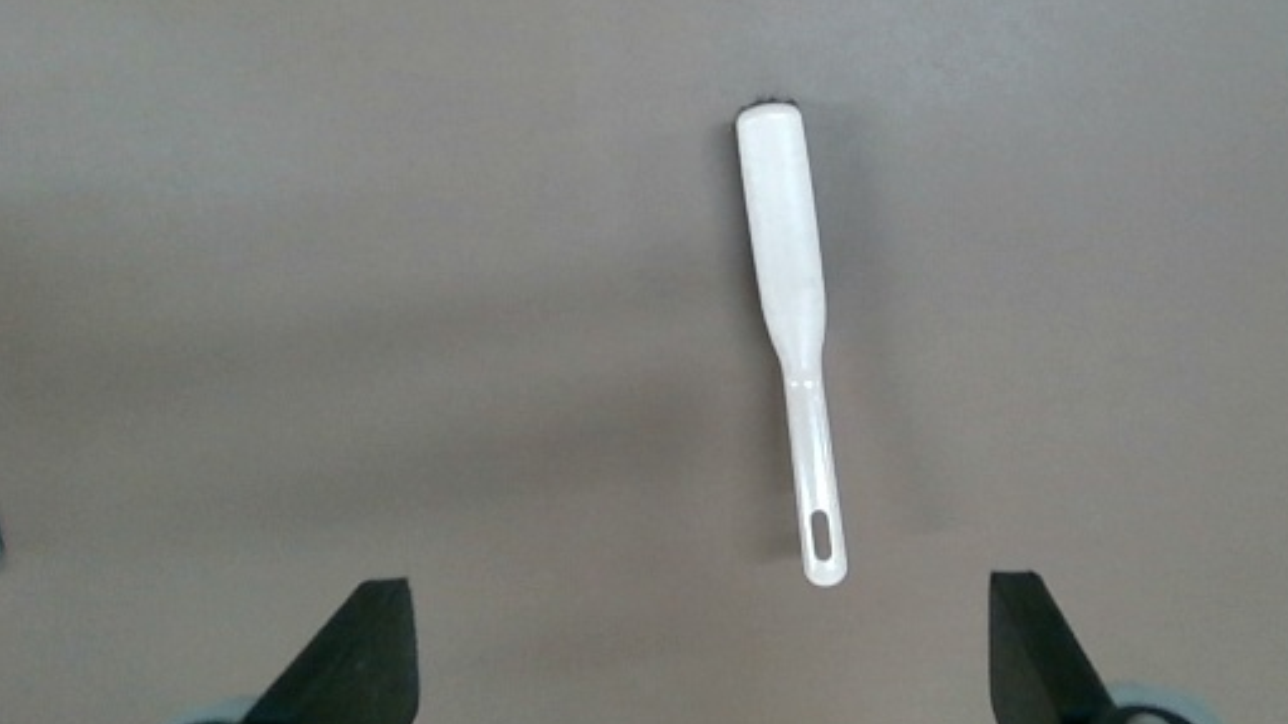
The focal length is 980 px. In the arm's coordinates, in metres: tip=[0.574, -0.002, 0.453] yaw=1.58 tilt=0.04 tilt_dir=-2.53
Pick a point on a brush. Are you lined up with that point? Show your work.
Brush: pixel (790, 288)
Where the gripper would land: (758, 279)
Error right in the image ≈ 0.018 m
Error up in the image ≈ -0.005 m
Image right, in the arm's axes = (cos(yaw), sin(yaw)) = (cos(1.58), sin(1.58)) = (-0.009, 1.000)
Image up, in the arm's axes = (-sin(yaw), cos(yaw)) = (-1.000, -0.009)
Move = error right · image right + error up · image up = 0.018 · (-0.009, 1.000) + (-0.005) · (-1.000, -0.009) = (0.005, 0.018) m
Target = tip + move = (0.574, -0.002) + (0.005, 0.018) = (0.579, 0.016) m
Distance to move = √(0.005² + 0.018²) = 0.019 m
Lined up (within 0.02 m)? 0.019 < 0.02, so yes
